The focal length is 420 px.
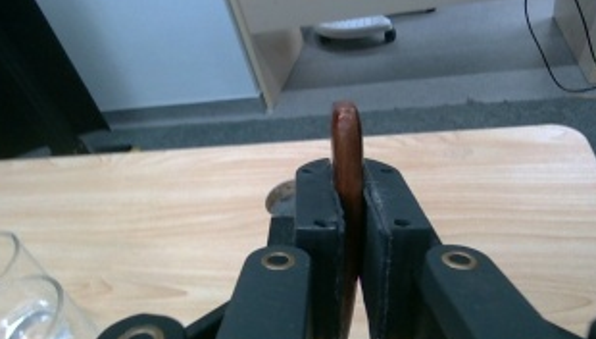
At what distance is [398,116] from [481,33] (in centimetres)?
64.2

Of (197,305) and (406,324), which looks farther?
(197,305)

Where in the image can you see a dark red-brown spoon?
(345,141)

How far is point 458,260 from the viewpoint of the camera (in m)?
0.07

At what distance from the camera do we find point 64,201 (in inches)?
18.41

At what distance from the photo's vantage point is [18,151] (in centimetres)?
162.9

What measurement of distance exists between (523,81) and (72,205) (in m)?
1.45

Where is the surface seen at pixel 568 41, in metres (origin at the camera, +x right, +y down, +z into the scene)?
(0.998, -0.473, 1.504)

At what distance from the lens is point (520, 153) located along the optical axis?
0.35m

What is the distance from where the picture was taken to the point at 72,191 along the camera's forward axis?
48.0cm

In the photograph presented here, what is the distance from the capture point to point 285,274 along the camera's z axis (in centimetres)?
6.6

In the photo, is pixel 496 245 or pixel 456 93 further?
pixel 456 93

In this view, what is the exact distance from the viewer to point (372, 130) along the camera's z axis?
142.6 cm

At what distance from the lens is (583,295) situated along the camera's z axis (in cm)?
24.7

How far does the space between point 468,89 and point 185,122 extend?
1128 mm

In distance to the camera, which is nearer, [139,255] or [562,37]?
[139,255]

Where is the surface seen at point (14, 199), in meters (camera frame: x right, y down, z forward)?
(-0.334, 0.035, 0.497)
